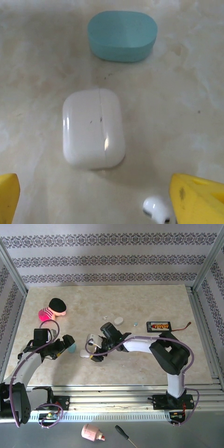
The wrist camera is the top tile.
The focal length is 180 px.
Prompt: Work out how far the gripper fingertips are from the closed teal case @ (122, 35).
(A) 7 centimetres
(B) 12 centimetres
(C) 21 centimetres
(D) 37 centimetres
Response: B

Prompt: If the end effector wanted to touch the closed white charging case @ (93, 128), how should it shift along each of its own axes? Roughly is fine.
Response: 0 centimetres left, 1 centimetre up, 4 centimetres forward

